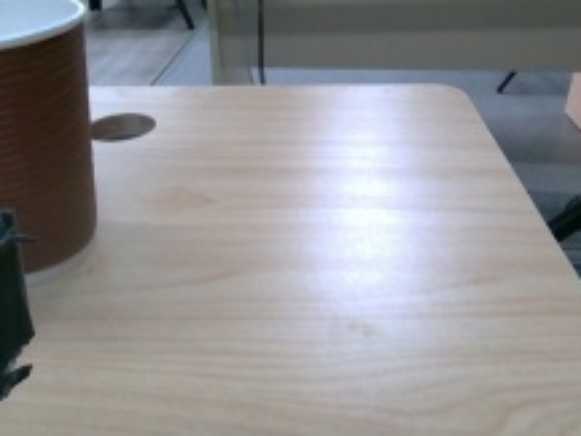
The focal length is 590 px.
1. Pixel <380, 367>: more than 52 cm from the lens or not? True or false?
false
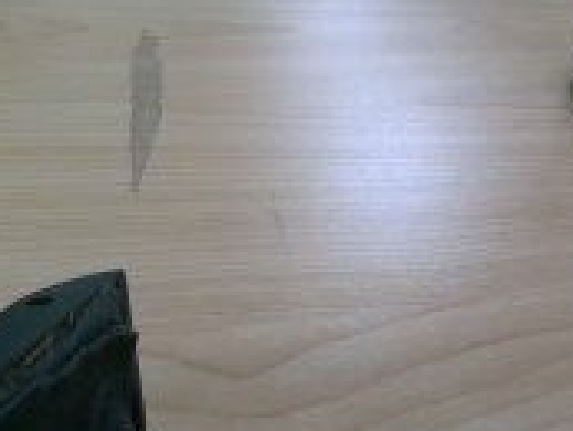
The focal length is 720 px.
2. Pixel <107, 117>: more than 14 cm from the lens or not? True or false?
true
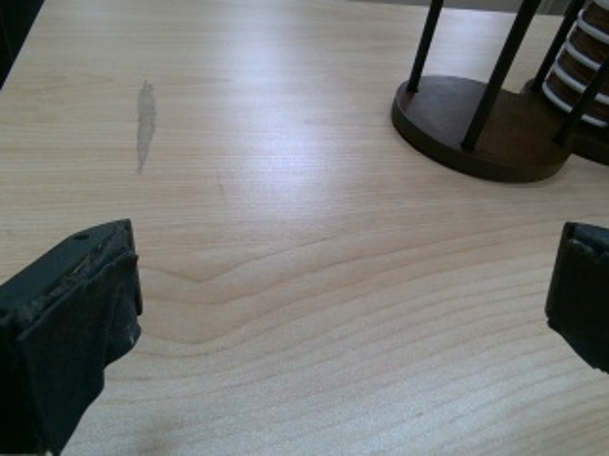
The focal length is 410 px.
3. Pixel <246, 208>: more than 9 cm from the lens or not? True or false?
true
